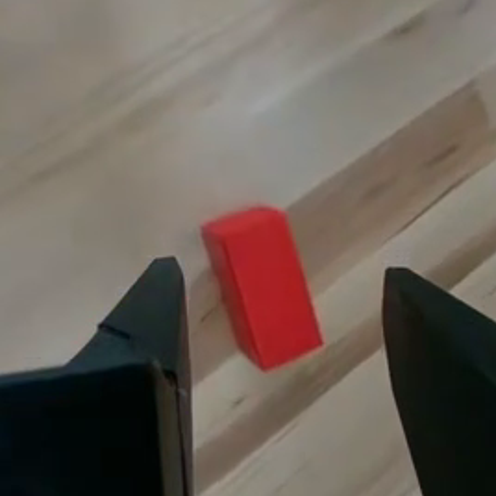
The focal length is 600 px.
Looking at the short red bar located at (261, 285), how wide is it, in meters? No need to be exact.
Looks like 0.04 meters.
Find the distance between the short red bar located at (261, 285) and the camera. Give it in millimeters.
That's 244 millimeters.
